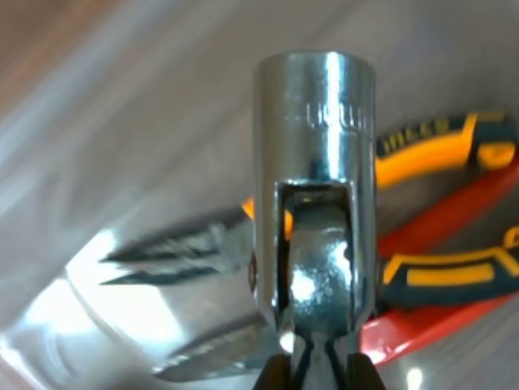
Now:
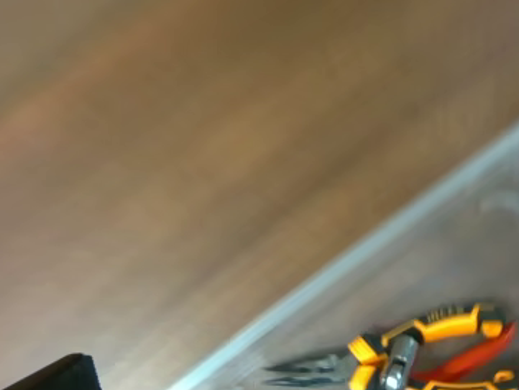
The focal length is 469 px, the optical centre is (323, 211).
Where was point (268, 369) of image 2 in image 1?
[104, 260]
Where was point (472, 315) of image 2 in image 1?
[464, 134]
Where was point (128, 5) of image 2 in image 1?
out of view
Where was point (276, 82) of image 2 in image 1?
out of view
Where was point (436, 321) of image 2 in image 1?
[399, 149]
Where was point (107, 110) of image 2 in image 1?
out of view
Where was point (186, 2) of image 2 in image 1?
out of view
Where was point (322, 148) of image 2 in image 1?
out of view
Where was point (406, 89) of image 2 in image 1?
out of view
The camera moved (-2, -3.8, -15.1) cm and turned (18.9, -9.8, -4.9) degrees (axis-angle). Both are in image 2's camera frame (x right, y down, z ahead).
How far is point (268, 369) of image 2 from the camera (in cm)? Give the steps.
Match in image 1: (104, 260)
Lens distortion: small
Corrected for the turn = (104, 260) rotated by (-18.9, 9.8, 4.9) degrees = (172, 403)
Disparity in x = 172 − 268 = -96 px
Pixels from centre = 172 − 323 = -151 px
Depth = (focal length × move right − pixels from centre × move ahead) / disparity = (469 × (-2) − (-151) × (-15.1)) / (-96) = (-938 − 2280.1) / (-96) = -3218.1 / (-96) = 33.5 cm
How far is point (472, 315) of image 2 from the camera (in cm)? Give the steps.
Match in image 1: (464, 134)
Lens distortion: small
Corrected for the turn = (464, 134) rotated by (-18.9, 9.8, 4.9) degrees = (558, 307)
Disparity in x = 558 − 472 = 86 px
Pixels from centre = 558 − 323 = 235 px
Depth = (focal length × move right − pixels from centre × move ahead) / disparity = (469 × (-2) − 235 × (-15.1)) / 86 = (-938 − (-3548.5)) / 86 = 2610.5 / 86 = 30.4 cm
